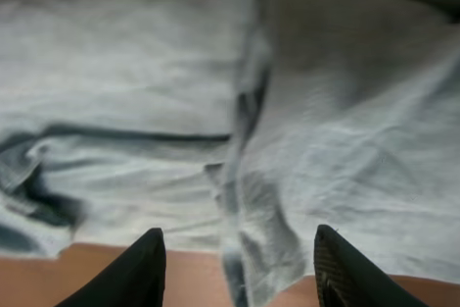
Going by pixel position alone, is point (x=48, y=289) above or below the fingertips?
below
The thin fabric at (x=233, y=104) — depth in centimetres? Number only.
14.3
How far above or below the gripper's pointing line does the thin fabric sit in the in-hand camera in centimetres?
up by 2.5
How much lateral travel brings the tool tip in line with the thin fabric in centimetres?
left by 0.2
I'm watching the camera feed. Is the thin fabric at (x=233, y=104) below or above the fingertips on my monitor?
above
